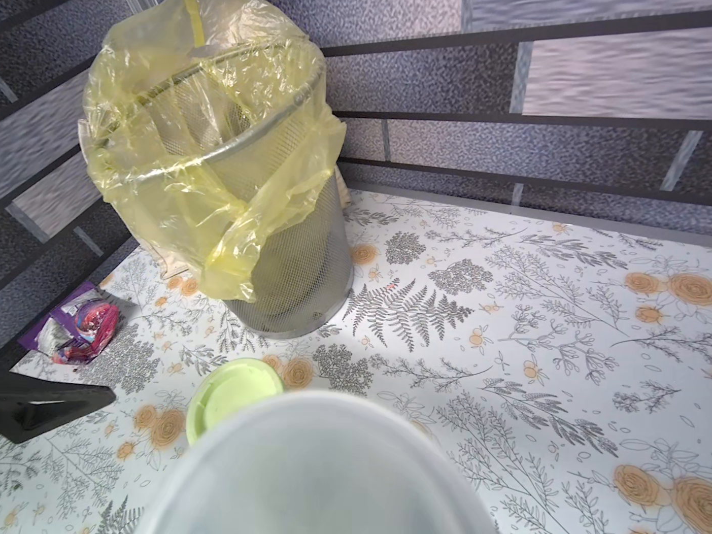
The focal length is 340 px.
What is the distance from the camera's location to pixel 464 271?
475 mm

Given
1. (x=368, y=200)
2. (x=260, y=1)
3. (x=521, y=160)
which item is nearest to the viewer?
(x=260, y=1)

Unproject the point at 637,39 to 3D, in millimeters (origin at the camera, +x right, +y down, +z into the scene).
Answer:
(276, -212, 383)

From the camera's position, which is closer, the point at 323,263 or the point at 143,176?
the point at 143,176

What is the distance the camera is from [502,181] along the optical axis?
55.0cm

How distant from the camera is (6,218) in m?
0.473

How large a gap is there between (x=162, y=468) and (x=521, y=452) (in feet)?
1.244

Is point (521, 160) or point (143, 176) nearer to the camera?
point (143, 176)

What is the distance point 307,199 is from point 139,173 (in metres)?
0.134

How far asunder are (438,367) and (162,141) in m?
0.397

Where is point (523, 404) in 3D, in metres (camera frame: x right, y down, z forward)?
(0.161, 0.126, 0.365)

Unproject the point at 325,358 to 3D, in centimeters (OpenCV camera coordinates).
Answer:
(-4.1, 10.6, 42.5)

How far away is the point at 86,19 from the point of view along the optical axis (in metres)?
0.510

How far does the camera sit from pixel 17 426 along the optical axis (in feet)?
0.630

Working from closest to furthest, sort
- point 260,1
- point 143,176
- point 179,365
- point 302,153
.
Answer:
1. point 143,176
2. point 302,153
3. point 260,1
4. point 179,365

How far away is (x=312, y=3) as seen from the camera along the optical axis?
1.581 feet

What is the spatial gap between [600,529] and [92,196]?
811mm

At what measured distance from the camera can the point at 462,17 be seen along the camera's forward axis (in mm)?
428

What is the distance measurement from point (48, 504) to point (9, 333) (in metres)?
0.323

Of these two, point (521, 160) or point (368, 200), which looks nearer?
point (521, 160)

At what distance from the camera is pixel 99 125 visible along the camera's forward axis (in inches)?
12.04

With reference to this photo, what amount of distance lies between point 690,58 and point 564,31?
0.112 meters

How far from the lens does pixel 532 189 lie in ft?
1.766
